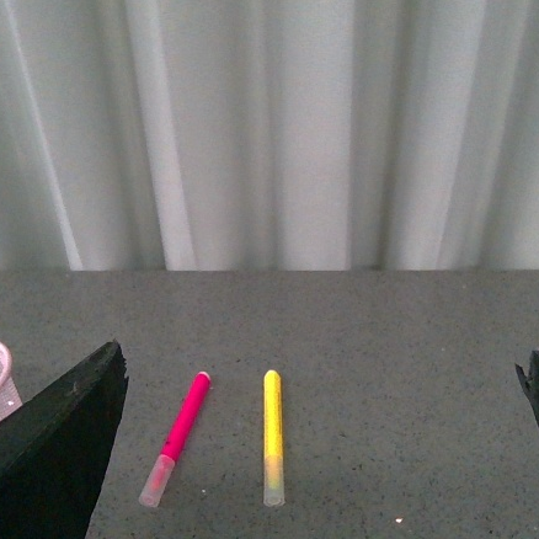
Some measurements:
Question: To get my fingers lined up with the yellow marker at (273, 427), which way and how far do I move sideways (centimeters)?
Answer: Estimate: 1.3 centimeters to the left.

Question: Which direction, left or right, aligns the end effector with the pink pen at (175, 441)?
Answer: The answer is left.

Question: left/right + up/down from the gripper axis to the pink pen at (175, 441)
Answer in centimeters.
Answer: The gripper should go 9.3 centimeters to the left and 26.6 centimeters down.

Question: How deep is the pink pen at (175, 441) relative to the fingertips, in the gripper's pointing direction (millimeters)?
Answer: 192 millimeters along the approach axis.

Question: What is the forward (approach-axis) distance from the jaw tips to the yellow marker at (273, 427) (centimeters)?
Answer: 20.4 centimeters in the pointing direction.

